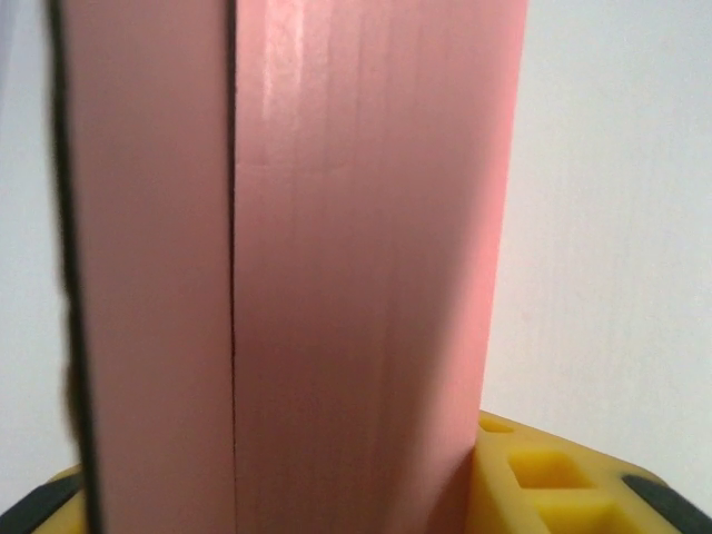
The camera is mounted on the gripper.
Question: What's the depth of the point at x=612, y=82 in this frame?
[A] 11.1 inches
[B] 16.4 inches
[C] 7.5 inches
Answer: C

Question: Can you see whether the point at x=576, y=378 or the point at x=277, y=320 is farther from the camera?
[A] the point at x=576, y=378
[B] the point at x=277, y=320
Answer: A

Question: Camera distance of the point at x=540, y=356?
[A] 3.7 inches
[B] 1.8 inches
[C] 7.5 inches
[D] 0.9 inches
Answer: C

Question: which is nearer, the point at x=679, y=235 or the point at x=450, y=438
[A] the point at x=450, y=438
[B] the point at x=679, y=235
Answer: A

